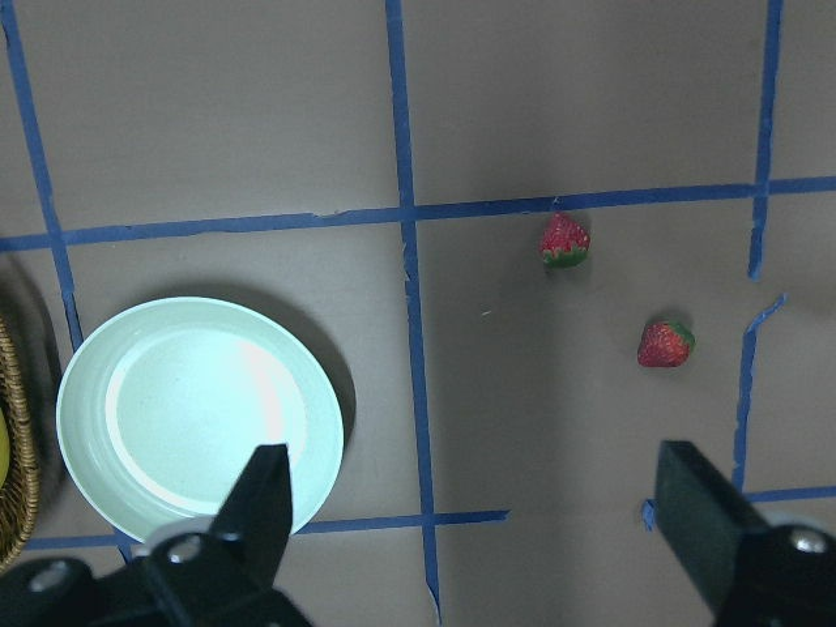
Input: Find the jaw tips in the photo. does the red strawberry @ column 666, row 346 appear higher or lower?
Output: The red strawberry @ column 666, row 346 is higher in the photo.
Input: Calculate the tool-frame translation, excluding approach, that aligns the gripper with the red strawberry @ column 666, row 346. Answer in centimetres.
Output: Go 14.1cm right and 3.6cm down.
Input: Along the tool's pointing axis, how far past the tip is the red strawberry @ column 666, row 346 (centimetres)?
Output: 24.8cm in the pointing direction.
